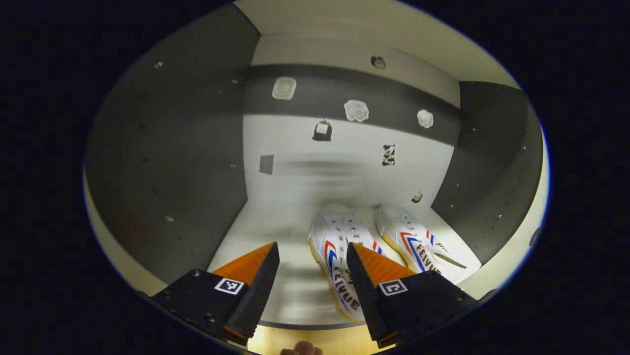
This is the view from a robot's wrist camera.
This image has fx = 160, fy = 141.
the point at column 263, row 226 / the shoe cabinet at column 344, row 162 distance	21.5 centimetres.
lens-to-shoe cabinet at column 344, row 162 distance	32.1 centimetres.
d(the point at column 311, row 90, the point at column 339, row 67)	8.3 centimetres.
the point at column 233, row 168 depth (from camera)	25.9 centimetres.
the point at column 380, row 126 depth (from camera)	28.3 centimetres.
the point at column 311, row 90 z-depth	25.1 centimetres.
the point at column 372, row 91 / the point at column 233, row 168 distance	31.7 centimetres.
